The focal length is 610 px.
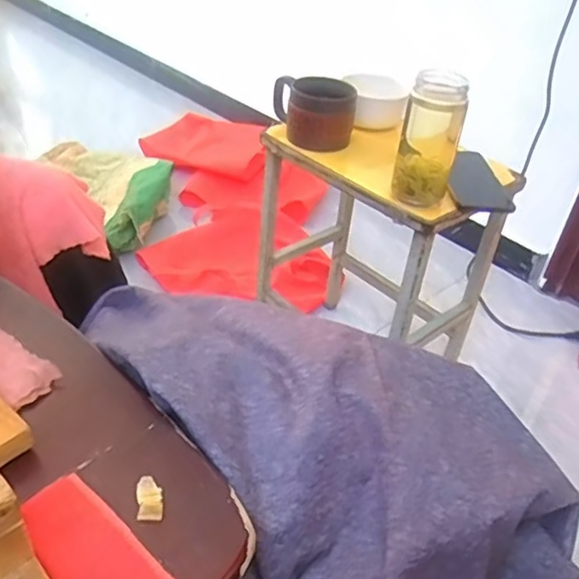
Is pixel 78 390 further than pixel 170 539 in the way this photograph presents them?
Yes

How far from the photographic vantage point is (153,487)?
1.361 feet

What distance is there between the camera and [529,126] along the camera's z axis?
141.3cm

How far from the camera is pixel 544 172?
4.113ft

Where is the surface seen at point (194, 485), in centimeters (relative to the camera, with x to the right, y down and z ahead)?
(-6.5, 13.5, 42.0)

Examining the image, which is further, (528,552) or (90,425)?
(528,552)

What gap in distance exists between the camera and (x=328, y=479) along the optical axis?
48.1 cm

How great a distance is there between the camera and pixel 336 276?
1.223 m

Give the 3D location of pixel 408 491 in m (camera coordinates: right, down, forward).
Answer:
(0.093, 0.157, 0.476)

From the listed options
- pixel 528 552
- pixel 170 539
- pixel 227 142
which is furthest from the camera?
pixel 227 142

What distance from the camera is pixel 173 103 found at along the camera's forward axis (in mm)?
2114

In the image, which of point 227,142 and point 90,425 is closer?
point 90,425

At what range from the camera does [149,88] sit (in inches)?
87.42

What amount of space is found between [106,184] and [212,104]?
1.901ft

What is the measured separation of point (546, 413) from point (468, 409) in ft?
2.024

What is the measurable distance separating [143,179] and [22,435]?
106.6 centimetres

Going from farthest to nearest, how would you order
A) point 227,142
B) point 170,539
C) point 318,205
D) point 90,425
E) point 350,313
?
point 227,142 > point 318,205 > point 350,313 > point 90,425 > point 170,539

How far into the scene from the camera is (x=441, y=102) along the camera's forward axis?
26.59 inches

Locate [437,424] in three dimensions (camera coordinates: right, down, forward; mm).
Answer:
(128, 116, 528)

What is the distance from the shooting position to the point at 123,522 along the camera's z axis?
0.392m

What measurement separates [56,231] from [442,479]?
493mm

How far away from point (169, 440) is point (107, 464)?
4.6cm

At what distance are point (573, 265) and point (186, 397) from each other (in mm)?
1129
